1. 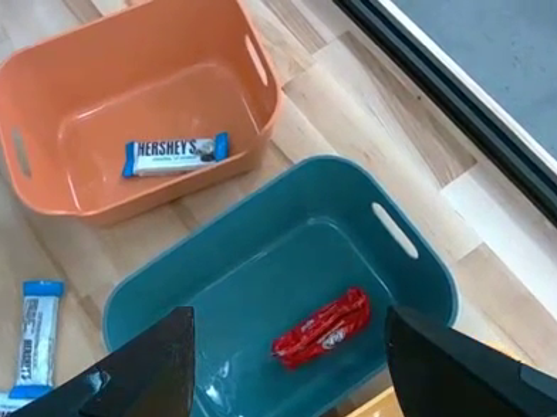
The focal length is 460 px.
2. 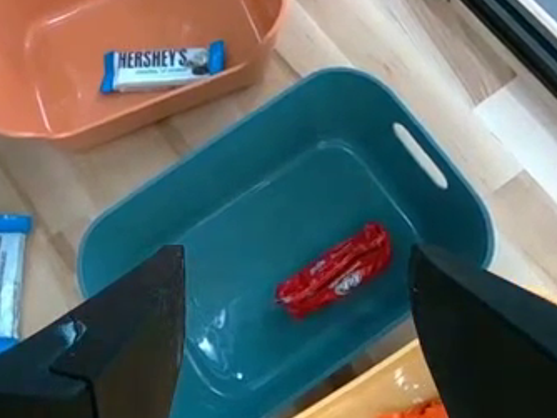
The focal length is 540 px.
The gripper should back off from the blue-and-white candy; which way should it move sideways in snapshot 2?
right
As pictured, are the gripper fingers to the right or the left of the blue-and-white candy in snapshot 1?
right
